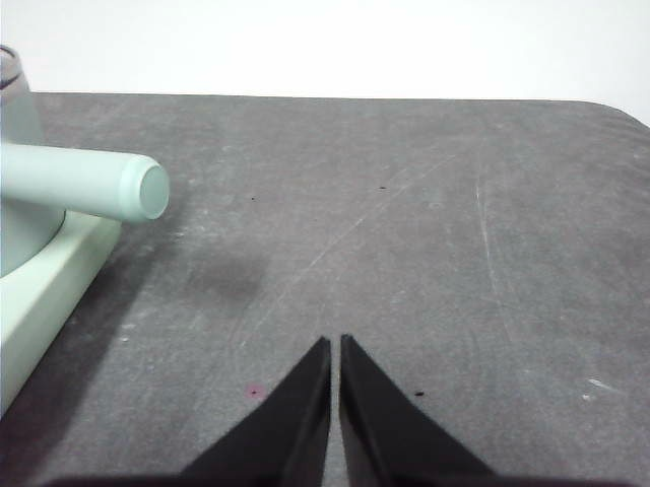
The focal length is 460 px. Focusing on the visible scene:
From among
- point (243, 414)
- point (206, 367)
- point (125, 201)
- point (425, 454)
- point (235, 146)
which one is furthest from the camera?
point (235, 146)

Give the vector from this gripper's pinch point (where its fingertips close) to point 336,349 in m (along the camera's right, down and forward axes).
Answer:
(0.001, 0.035, 0.153)

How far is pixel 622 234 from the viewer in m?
0.39

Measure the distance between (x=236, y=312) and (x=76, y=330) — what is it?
95mm

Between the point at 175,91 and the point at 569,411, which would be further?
the point at 175,91

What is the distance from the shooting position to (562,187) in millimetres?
464

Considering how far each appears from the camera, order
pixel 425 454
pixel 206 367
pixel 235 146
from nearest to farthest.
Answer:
pixel 425 454, pixel 206 367, pixel 235 146

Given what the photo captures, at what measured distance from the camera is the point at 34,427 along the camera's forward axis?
226mm

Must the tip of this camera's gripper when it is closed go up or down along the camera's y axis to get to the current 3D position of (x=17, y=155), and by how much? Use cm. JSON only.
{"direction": "up", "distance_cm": 7.0}

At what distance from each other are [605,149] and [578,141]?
0.108 ft

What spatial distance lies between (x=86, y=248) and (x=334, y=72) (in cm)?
49.5

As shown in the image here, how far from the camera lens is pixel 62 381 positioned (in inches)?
9.85

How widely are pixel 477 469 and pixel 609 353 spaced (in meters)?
0.26

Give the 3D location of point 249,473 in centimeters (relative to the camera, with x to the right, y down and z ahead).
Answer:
(-1.2, 3.3, 6.7)

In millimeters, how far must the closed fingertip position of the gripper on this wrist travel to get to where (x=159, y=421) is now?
153

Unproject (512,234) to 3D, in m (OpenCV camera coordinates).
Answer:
(0.151, -0.006, 0.388)

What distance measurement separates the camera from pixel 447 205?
16.74 inches

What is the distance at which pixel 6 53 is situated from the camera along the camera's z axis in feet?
0.85

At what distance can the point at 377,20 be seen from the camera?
0.64 m

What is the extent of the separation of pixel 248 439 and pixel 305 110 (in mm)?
605

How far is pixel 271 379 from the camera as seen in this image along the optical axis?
256 millimetres

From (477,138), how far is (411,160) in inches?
4.58

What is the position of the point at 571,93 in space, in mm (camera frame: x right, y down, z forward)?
(353, -221, 684)

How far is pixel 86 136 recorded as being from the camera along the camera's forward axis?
1.758ft

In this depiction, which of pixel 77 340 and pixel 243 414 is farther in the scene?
pixel 77 340

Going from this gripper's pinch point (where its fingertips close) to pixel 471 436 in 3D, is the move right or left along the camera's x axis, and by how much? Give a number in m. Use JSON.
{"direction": "right", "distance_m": 0.069}
